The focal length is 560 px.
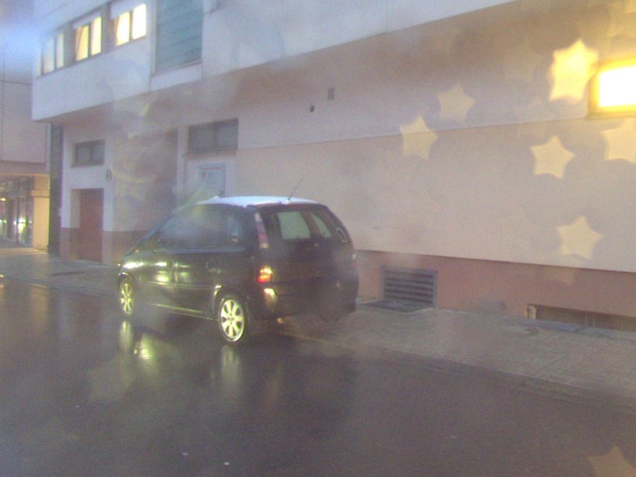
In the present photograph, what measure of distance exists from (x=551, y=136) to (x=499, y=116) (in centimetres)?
85

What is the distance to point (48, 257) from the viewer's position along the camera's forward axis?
22.7 metres

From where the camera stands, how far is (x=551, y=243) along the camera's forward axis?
7035 mm

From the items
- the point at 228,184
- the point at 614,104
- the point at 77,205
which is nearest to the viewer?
the point at 614,104

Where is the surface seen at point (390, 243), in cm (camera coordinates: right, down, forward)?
(117, 8, 903)

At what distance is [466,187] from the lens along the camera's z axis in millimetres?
7942

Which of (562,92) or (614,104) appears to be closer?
(614,104)

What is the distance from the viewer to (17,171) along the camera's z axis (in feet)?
78.3

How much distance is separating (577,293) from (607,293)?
37 centimetres

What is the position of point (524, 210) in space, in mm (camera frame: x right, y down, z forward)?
(2765, -350, 7294)

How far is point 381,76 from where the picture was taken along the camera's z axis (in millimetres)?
9151

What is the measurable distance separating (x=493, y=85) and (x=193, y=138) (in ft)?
26.8

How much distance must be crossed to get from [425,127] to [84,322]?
1405cm

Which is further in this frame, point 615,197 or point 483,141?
point 483,141

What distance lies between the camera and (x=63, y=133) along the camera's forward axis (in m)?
20.7

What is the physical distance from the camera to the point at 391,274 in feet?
30.0

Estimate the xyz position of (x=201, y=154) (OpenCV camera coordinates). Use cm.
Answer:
(-265, -190, 1337)

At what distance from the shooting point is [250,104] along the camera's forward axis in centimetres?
1179

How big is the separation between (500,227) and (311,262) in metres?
2.88

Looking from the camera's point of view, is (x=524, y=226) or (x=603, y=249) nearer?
(x=603, y=249)

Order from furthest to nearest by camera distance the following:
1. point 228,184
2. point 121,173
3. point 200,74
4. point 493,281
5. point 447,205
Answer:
point 121,173
point 228,184
point 200,74
point 447,205
point 493,281

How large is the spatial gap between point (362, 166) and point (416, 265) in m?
1.91

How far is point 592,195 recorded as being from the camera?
6597mm
